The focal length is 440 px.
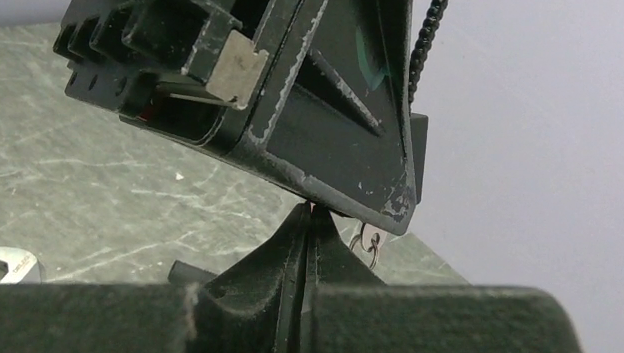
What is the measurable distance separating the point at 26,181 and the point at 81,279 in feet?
0.425

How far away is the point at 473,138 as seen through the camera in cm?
65.8

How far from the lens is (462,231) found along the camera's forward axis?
28.50 inches

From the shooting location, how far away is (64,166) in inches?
19.73

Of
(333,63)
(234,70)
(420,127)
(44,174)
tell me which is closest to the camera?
(234,70)

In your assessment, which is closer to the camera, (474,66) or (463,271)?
(474,66)

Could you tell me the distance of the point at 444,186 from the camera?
71.0 cm

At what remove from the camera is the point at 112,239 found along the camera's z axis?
47.1 centimetres

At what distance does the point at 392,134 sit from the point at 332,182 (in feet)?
0.088

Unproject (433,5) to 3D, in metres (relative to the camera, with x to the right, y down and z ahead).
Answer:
(0.042, -0.059, 0.146)

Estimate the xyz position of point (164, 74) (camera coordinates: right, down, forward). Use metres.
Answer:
(-0.022, -0.015, 0.064)

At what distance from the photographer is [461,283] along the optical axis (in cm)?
73.4

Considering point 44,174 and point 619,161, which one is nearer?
point 44,174

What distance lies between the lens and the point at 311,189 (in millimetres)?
96

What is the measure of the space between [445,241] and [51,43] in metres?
0.688

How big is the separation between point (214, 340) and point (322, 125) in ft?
0.224

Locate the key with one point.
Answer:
(365,244)

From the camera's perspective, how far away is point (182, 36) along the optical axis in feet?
0.200
